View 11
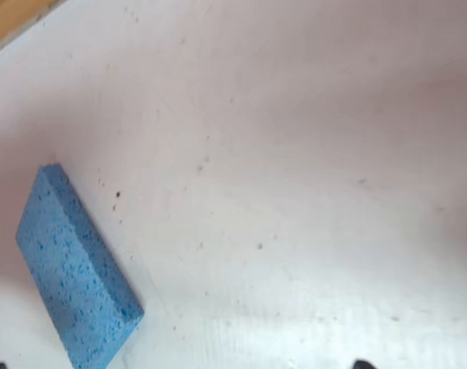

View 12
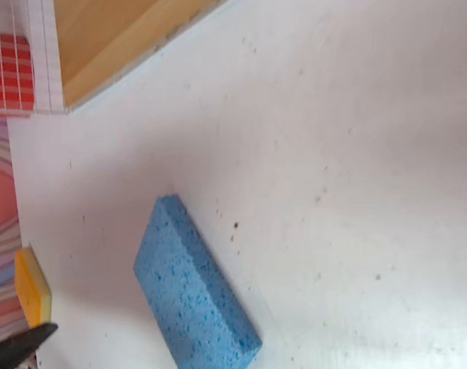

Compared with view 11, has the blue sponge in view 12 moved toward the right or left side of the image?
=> right
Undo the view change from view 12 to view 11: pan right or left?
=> left
